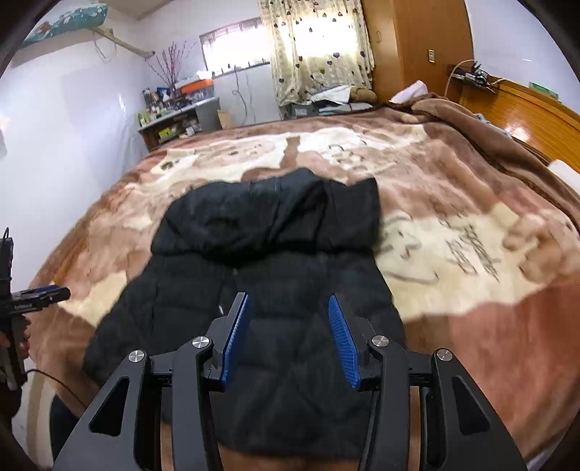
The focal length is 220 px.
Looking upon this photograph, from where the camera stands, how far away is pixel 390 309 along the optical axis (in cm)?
25.8

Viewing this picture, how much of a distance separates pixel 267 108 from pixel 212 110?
20.62 inches

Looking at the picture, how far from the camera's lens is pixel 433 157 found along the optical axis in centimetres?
55.9

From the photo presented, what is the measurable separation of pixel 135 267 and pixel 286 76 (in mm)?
1858

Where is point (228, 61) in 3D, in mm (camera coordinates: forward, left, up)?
(1543, 571, 1740)

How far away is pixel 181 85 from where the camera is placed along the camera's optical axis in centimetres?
153.8

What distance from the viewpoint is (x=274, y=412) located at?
0.186 meters

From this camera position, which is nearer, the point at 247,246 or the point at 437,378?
the point at 437,378

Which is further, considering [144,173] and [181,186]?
[144,173]

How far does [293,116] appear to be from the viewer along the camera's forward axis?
64.89 inches

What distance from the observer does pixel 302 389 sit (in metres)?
0.211

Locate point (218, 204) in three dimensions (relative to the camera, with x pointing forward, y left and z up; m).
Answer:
(0.415, 0.137, 0.076)

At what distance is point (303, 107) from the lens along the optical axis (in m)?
1.580

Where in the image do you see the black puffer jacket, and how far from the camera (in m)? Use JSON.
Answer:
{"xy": [261, 290], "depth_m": 0.332}

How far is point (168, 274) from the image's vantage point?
38.4cm

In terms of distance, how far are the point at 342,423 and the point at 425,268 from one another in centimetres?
28.1

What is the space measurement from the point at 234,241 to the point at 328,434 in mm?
322

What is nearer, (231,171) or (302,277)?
(302,277)
